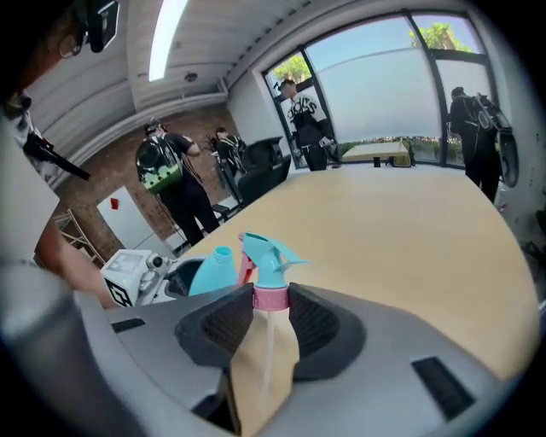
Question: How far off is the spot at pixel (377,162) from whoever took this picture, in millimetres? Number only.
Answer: 1092

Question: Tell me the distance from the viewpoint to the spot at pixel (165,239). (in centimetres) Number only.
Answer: 207

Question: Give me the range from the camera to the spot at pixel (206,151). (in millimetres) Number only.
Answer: 2349

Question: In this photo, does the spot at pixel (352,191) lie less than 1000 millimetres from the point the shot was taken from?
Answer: yes

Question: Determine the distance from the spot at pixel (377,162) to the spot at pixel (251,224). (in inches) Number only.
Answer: 59

